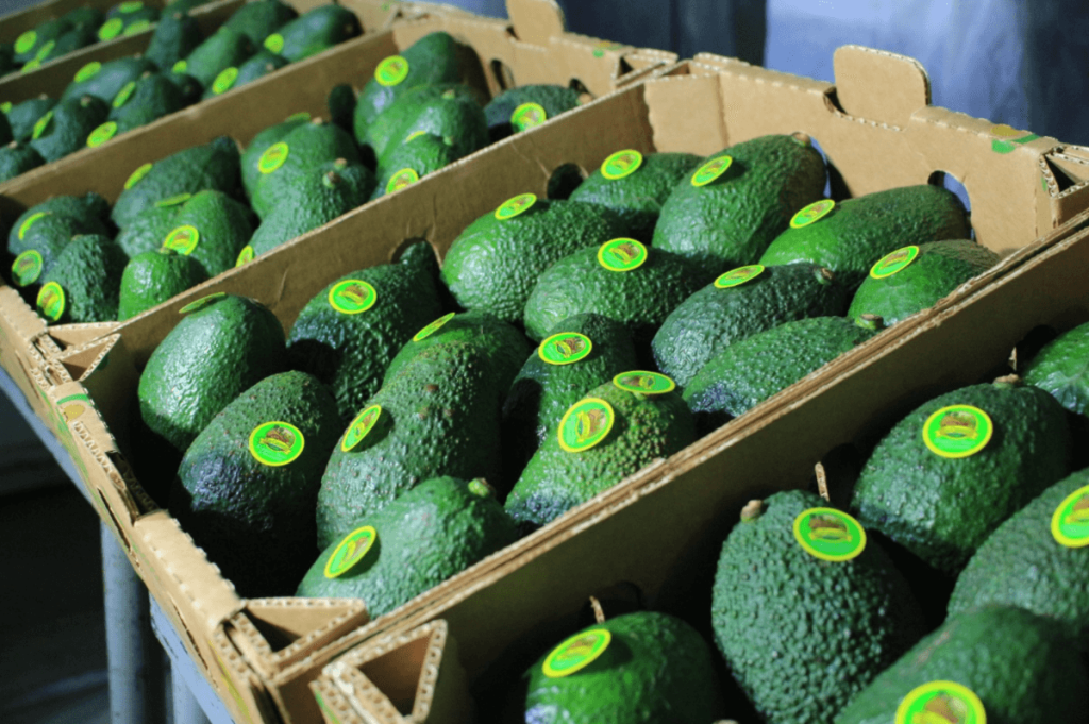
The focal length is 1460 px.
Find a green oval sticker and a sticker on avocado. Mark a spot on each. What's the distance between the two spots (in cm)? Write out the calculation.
Green oval sticker: at (957, 432), depth ≈ 51.2 cm
Sticker on avocado: at (828, 534), depth ≈ 48.9 cm
Gap across the image ≈ 6.0 cm
Depth gap = 51.2 - 48.9 = 2.3 cm
Total distance = sqrt(gap across the image^2 + depth gap^2) = sqrt(6.0^2 + 2.3^2) = 6.4 cm
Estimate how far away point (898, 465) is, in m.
0.520
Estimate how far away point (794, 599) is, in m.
0.476
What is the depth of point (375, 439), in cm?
58.2
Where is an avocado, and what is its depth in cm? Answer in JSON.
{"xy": [260, 482], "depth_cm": 59.9}
